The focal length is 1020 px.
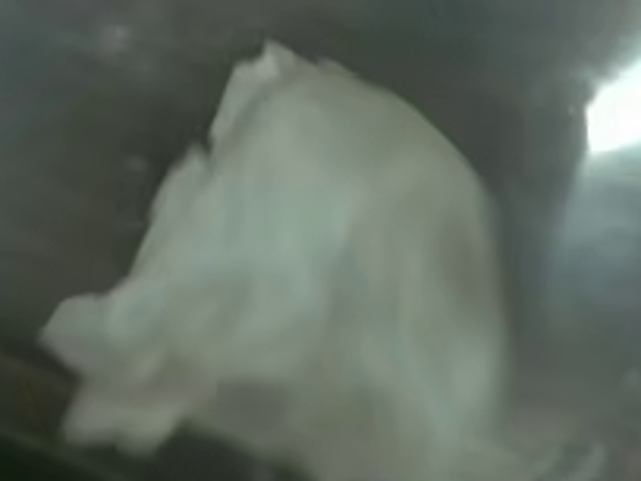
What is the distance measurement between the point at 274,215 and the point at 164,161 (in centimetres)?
2.9

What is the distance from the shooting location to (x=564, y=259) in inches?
9.53

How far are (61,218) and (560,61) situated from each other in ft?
0.409

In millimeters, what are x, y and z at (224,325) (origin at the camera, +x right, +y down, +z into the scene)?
(-22, 20, 256)

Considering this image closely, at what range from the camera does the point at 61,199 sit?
258mm

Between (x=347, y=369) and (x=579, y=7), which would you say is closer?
(x=579, y=7)

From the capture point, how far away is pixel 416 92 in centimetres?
24.0

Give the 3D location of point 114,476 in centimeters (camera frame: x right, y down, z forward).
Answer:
(-4.9, 5.8, 26.9)

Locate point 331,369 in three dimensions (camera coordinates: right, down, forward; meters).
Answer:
(0.004, 0.031, 0.254)

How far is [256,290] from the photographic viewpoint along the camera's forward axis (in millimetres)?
253

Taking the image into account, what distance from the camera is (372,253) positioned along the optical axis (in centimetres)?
24.7

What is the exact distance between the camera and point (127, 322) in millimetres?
261

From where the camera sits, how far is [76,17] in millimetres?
249

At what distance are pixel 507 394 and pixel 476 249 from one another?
37 mm

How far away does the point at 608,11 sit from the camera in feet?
0.752

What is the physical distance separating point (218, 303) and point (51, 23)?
76 millimetres

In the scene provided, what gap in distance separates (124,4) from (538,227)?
110 millimetres

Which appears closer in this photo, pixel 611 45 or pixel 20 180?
pixel 611 45

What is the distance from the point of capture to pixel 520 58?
0.235 meters

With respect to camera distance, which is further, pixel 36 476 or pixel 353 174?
pixel 36 476

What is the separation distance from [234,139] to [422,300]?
0.193ft
